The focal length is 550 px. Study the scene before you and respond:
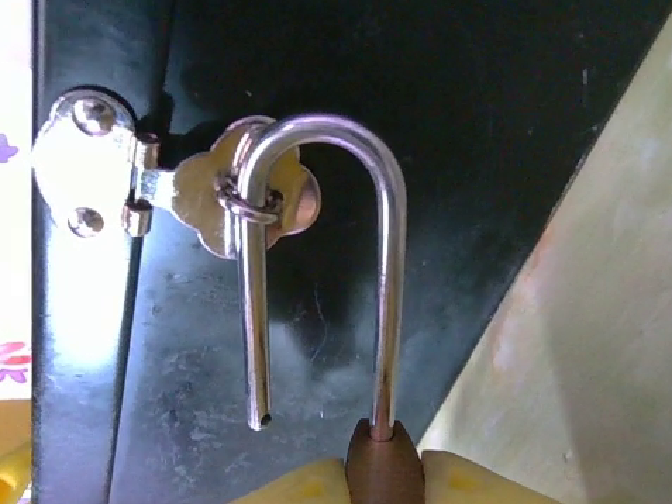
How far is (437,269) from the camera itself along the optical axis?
4.00 inches

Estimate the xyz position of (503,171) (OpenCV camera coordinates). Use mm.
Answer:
(28, -14, 91)

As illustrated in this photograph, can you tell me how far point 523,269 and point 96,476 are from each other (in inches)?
4.09

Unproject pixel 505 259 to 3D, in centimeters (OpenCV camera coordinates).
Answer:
(3.3, 0.2, 10.5)

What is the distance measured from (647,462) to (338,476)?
0.046 metres

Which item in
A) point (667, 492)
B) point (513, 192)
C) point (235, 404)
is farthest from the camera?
point (235, 404)

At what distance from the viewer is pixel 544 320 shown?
100 millimetres

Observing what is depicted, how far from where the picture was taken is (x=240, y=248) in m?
0.080

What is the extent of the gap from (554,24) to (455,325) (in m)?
0.060

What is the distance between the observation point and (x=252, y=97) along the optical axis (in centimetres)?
7.5

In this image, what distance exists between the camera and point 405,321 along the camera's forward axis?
10.8 centimetres

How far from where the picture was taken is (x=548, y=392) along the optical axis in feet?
0.315

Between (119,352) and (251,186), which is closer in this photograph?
(251,186)

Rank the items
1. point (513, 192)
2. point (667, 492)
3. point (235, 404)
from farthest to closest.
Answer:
point (235, 404) > point (513, 192) > point (667, 492)

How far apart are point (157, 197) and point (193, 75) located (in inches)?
0.68

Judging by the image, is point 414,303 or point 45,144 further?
point 414,303

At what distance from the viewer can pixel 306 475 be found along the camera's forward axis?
84 mm

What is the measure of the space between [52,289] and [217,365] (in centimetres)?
3.4

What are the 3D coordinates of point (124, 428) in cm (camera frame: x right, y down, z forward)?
(-4.4, 3.7, 11.6)

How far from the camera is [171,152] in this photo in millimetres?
77

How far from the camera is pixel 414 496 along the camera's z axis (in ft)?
0.254

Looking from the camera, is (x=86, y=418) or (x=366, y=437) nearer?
(x=366, y=437)

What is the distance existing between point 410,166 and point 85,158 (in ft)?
0.150
